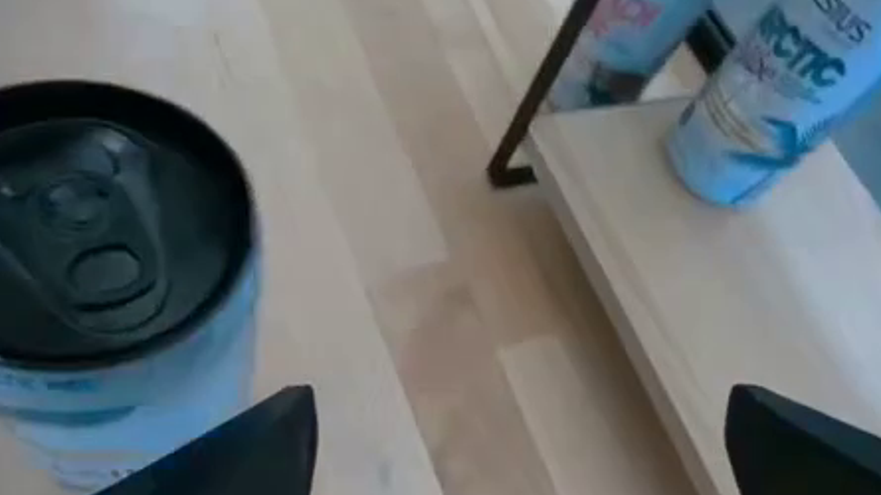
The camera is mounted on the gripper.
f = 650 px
(1) What's the distance between the gripper's fingertips and the pale canned beverage at column 642, row 48, in mm?
Solution: 287 mm
(2) What's the distance between the gripper's fingertips and the can at column 60, row 250, in mm?
Solution: 88 mm
